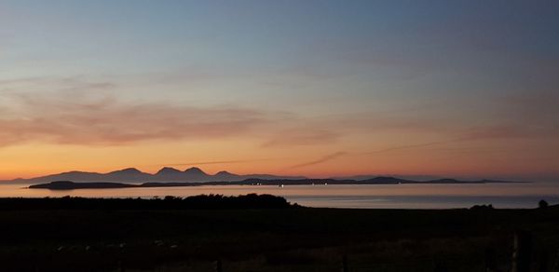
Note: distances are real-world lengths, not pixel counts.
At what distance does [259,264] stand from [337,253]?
428 centimetres

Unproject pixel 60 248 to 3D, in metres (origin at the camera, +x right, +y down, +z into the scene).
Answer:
(-12.43, 6.36, 43.12)

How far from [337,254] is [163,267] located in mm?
7334

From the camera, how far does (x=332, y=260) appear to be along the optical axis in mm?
29734

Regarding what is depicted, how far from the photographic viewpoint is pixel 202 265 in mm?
29344

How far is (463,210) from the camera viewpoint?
235 feet

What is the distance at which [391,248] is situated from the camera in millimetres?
32688

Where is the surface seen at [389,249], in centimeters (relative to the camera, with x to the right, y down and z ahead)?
(469, 481, 3238)

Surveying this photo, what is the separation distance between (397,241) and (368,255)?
5857 mm

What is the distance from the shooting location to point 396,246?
109ft

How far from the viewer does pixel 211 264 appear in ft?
97.4

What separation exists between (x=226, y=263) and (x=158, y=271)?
11.8ft

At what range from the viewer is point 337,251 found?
32.9m

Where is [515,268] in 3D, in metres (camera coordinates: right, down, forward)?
(3.15, 1.77, 10.14)

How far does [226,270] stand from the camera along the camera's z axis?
87.8 feet

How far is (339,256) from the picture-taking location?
3064 cm
